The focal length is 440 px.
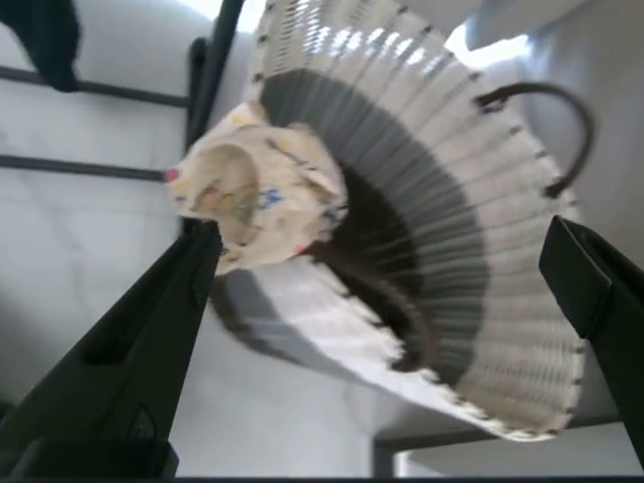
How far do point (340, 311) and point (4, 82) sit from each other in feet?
2.187

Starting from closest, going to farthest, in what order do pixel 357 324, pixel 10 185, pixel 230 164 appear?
pixel 230 164 < pixel 357 324 < pixel 10 185

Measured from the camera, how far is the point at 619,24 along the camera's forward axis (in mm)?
952

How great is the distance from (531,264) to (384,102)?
0.909 ft

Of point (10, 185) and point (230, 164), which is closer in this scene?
point (230, 164)

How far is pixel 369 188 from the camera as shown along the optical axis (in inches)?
28.13

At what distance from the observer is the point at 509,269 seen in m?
0.555

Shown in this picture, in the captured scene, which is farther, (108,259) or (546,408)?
(108,259)

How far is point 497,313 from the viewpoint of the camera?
55.7 centimetres

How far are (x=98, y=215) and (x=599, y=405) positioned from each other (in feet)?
3.868

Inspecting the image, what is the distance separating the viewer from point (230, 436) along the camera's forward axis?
714mm

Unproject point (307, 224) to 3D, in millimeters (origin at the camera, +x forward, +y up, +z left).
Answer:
(301, 12, 9)

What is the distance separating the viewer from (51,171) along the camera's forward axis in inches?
26.97

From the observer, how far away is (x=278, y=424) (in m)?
0.746

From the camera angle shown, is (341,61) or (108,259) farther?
(108,259)

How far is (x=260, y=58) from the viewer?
355mm

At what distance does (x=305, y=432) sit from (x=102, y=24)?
779mm

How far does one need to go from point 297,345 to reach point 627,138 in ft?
2.996

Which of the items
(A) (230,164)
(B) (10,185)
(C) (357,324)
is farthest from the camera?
(B) (10,185)

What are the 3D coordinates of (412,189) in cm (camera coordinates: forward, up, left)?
(65.7, 7.9, -13.9)

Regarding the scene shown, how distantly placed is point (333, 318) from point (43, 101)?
62.0 centimetres

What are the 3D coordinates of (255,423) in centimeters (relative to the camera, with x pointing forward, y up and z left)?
(73.3, -30.6, 11.1)

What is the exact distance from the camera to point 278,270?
1.253 feet
